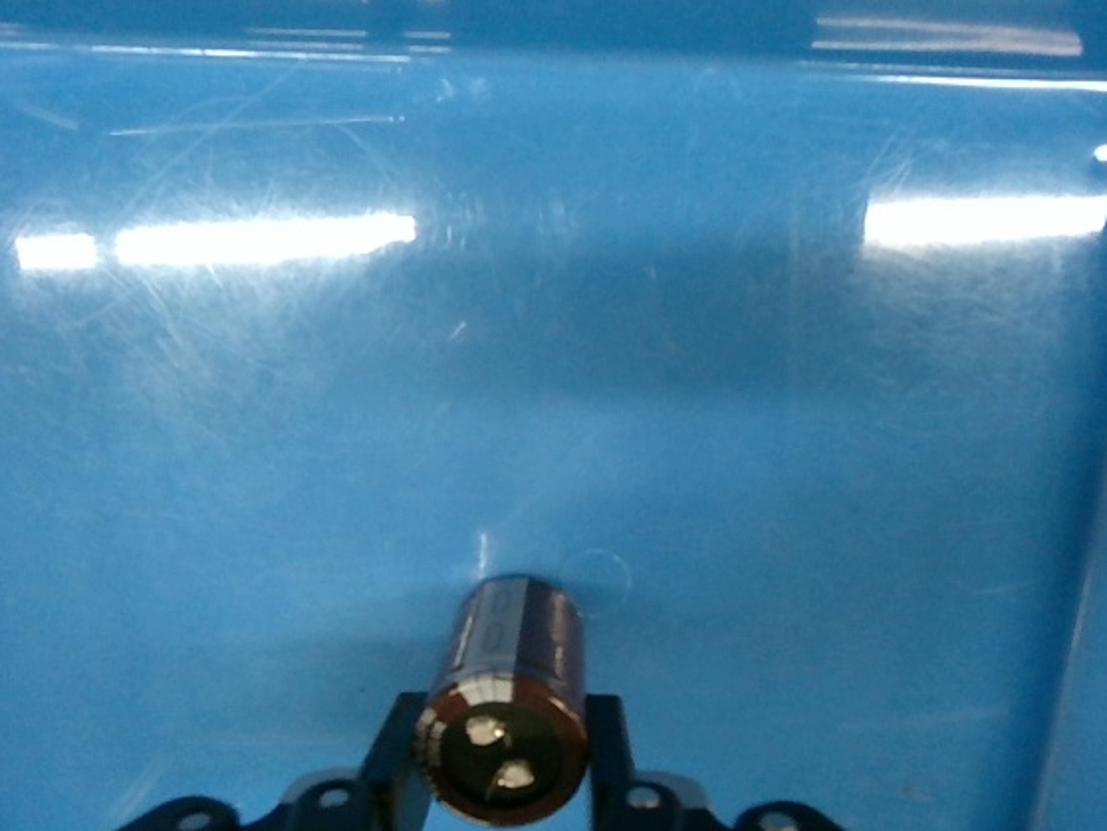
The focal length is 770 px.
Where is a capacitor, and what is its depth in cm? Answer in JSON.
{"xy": [506, 687], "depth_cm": 13.0}
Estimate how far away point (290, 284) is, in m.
0.157
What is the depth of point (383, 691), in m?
0.180
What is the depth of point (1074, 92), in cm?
15.3
